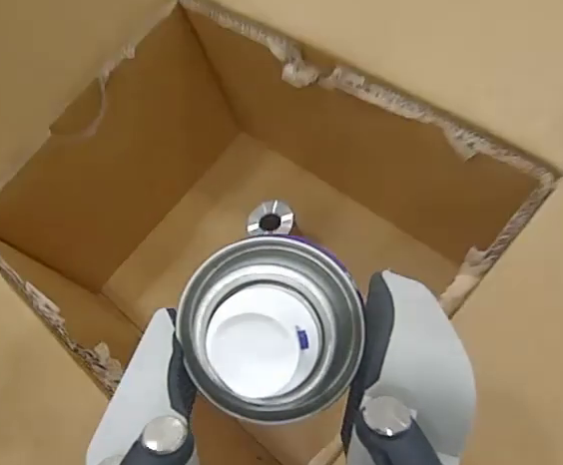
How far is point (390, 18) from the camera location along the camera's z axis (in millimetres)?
312

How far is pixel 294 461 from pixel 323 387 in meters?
0.302

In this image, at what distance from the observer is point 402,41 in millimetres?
302

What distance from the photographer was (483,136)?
265 millimetres

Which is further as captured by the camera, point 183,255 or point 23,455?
point 183,255

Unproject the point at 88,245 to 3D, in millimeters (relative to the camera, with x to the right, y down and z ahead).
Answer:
(-174, 16, 442)

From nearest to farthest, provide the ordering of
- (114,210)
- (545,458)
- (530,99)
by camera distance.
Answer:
(545,458) → (530,99) → (114,210)

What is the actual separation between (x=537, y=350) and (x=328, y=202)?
26.7cm

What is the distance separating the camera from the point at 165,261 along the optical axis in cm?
47.1

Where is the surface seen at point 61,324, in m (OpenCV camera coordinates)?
(-0.131, 0.057, 0.287)

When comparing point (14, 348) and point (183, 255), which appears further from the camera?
point (183, 255)

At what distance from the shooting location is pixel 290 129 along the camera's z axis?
0.425 meters

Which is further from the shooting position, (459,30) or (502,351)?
(459,30)

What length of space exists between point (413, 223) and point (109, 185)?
26.0cm

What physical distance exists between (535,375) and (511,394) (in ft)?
0.044

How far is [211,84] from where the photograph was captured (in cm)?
45.3

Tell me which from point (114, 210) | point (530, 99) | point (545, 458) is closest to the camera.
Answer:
point (545, 458)

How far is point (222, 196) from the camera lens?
487 mm

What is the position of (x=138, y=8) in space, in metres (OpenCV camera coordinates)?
(-0.108, -0.167, 0.382)

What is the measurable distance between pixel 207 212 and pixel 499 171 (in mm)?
292

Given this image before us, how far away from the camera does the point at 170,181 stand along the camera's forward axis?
478 millimetres

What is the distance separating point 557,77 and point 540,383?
6.55 inches

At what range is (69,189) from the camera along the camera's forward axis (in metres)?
0.401
